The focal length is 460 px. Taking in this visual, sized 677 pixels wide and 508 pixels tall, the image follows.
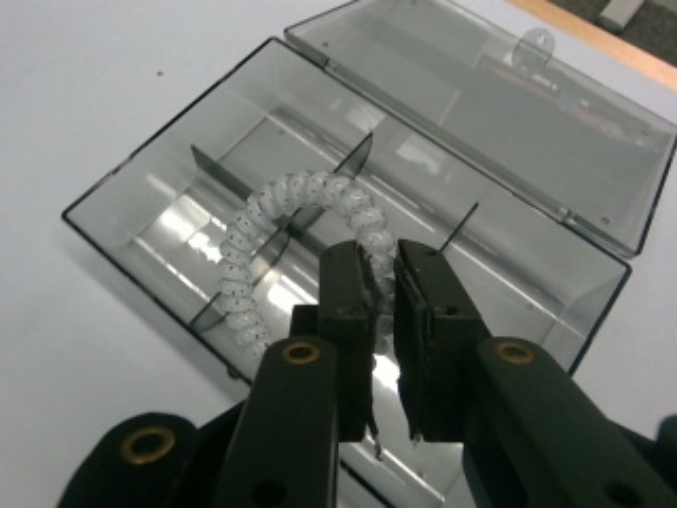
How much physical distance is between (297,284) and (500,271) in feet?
0.312

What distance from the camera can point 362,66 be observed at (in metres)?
0.259

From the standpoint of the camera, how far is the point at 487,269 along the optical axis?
0.708 ft

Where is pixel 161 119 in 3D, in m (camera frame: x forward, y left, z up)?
(0.247, 0.095, 0.073)

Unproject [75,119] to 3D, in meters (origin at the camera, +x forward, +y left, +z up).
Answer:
(0.245, 0.141, 0.072)

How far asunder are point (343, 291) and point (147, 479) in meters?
0.046

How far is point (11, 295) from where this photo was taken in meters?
0.207

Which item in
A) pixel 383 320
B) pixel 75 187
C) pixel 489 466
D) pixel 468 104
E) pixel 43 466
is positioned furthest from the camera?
pixel 468 104

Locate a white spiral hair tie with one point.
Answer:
[299,227]

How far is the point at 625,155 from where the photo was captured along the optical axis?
24.2cm

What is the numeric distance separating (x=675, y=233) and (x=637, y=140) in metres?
0.054

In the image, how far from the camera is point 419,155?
240 mm

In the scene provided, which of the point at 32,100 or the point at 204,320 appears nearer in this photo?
the point at 204,320

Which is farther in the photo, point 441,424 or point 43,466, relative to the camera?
point 43,466

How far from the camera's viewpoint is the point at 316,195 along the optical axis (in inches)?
4.39

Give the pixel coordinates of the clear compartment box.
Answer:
(153,227)

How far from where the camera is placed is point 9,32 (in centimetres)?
26.5

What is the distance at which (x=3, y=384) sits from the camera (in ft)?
0.633

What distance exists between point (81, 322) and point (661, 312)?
0.266 meters
